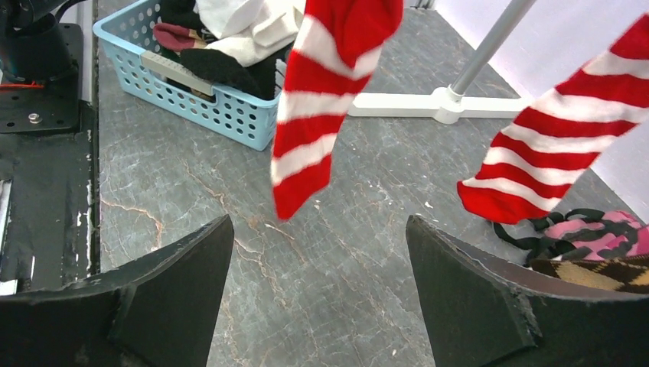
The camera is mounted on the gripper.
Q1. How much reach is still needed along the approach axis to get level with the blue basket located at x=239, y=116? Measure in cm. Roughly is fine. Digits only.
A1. 20

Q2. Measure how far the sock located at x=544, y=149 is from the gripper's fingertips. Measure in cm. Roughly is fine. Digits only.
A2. 18

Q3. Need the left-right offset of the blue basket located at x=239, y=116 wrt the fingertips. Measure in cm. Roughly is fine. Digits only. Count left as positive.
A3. 9

